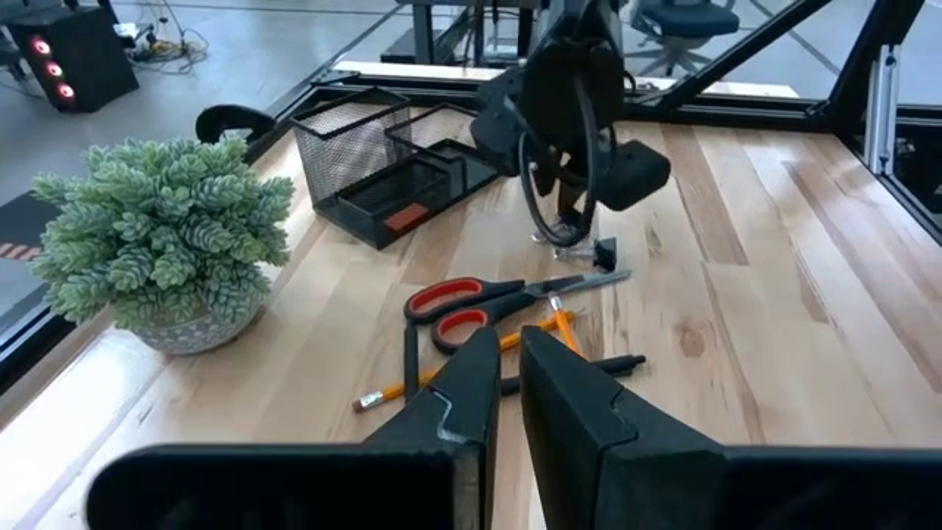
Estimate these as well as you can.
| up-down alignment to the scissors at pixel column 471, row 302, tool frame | Down: 10.0 cm. |
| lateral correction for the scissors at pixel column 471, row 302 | Left. |
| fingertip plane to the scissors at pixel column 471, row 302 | 25.3 cm. |
